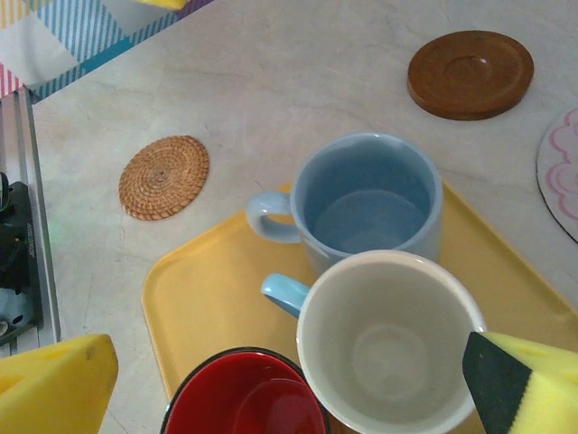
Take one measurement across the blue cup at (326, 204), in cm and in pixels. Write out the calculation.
Actual span ≈ 12.7 cm
Edges: (247, 214), (441, 191)
Apparent span = √((441 − 247)² + (214 − 191)²) = 195 px
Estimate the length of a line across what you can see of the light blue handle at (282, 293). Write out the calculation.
Actual span ≈ 1.7 cm
Edges: (277, 305), (290, 278)
Apparent span = √((290 − 277)² + (305 − 278)²) = 30 px
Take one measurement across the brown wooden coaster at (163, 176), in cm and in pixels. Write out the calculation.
Actual span ≈ 10.7 cm
Edges: (128, 213), (199, 142)
Apparent span = √((199 − 128)² + (213 − 142)²) = 100 px
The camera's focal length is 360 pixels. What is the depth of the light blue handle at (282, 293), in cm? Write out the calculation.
Distance from the camera = focal length × actual span ÷ apparent span = 360 × 1.7 ÷ 30 = 20.4 cm
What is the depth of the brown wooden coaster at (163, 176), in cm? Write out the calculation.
Distance from the camera = focal length × actual span ÷ apparent span = 360 × 10.7 ÷ 100 = 38.5 cm
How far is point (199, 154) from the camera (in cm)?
38.2
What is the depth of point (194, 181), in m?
0.365
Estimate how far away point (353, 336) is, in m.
0.239
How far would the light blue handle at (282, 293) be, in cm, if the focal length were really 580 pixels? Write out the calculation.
Distance from the camera = focal length × actual span ÷ apparent span = 580 × 1.7 ÷ 30 = 32.9 cm
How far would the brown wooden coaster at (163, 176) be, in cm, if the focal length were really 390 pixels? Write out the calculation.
Distance from the camera = focal length × actual span ÷ apparent span = 390 × 10.7 ÷ 100 = 41.7 cm
